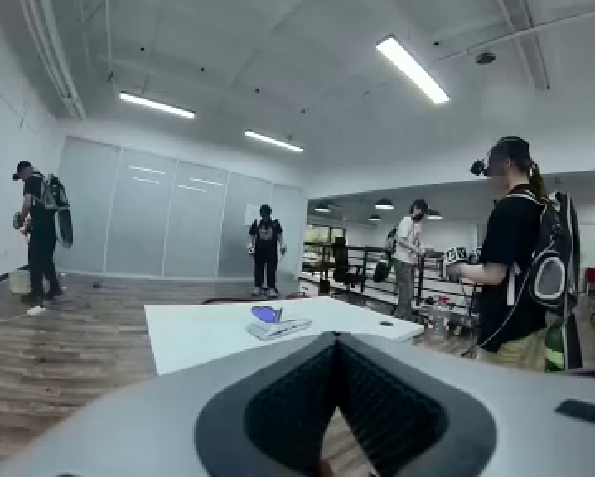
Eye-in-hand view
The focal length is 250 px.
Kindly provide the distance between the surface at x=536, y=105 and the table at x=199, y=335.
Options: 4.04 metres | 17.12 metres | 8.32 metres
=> 4.04 metres
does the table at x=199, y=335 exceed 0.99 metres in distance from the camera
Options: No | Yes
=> No
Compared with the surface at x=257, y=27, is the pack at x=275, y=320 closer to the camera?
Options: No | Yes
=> Yes
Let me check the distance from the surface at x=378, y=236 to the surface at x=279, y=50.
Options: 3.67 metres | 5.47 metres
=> 5.47 metres
